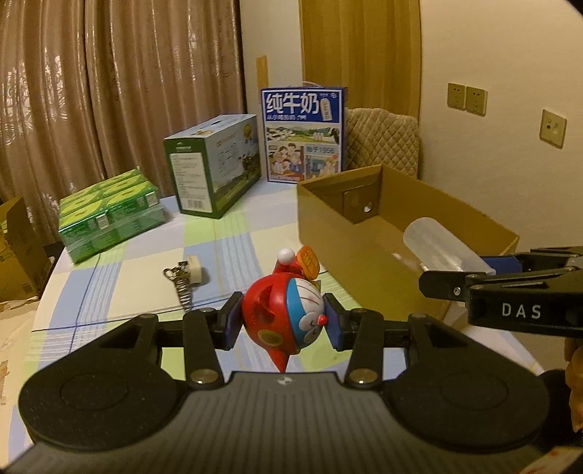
**Question:** Is the green drink pack at (106,215) nearer the camera than the spot at (97,287) is?
**Answer:** no

**Question:** Depth to the white plug at (186,278), please. Measure in centimeters. A rough figure will do.
**Answer:** 43

**Question:** How far does the camera sit from the spot at (239,360), in centimeters? A rough figure will do.
**Answer:** 33

**Question:** is the blue milk carton at (301,135) behind the green carton at (215,171) depth-wise
**Answer:** yes

**Question:** whether the spot at (209,68) is farther from the viewer than the table at (120,291)
**Answer:** yes

